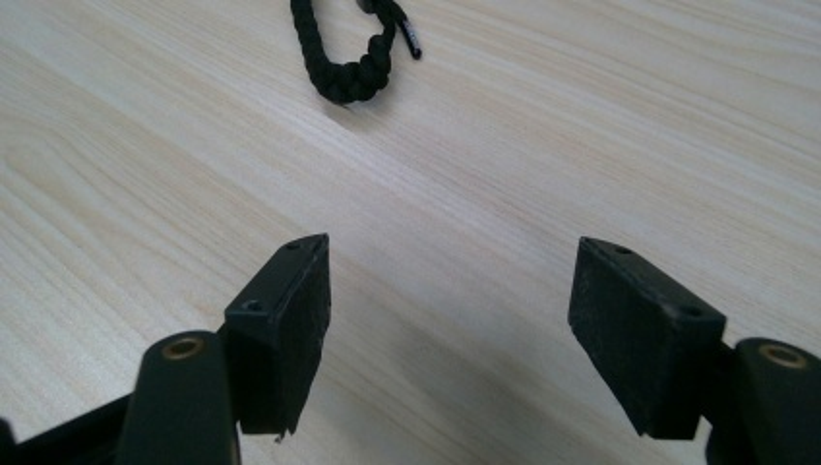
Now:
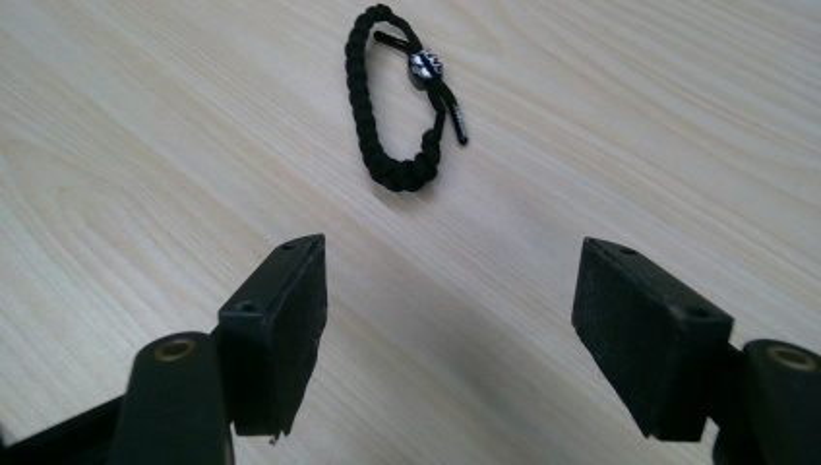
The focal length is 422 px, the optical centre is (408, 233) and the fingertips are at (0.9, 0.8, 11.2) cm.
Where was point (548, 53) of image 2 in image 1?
out of view
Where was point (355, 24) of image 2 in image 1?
out of view
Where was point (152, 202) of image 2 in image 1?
[81, 139]
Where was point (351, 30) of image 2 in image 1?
out of view
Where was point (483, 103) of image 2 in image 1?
[435, 20]
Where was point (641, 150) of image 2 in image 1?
[607, 49]
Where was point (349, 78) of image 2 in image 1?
[292, 3]
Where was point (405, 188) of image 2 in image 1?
[356, 98]
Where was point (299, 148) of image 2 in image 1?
[243, 76]
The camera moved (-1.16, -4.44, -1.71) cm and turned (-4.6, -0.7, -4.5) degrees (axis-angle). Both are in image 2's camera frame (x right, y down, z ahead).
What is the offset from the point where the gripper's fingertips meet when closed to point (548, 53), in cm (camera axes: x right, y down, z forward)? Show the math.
Match in image 1: out of view, so can't triangulate
Depth ~ 19.1 cm
Right of the camera = (x - centre x) * depth / focal length = (548 - 408) * 19.1 / 422 = 6.3 cm
Down from the camera = (y - centre y) * depth / focal length = (53 - 233) * 19.1 / 422 = -8.1 cm
Offset = (right, down, depth) - fingertips = (6.3, -8.1, 19.1) - (0.9, 0.8, 11.2) = (5.4, -8.9, 7.9) cm
Would closing now pinch that exact spot? no
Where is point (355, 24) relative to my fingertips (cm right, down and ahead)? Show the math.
Match in image 1: out of view, so can't triangulate
Depth ~ 18.4 cm
Right of the camera = (x - centre x) * depth / focal length = (355 - 408) * 18.4 / 422 = -2.3 cm
Down from the camera = (y - centre y) * depth / focal length = (24 - 233) * 18.4 / 422 = -9.1 cm
Offset = (right, down, depth) - fingertips = (-2.3, -9.1, 18.4) - (0.9, 0.8, 11.2) = (-3.2, -9.9, 7.2) cm
Would closing now pinch that exact spot? no
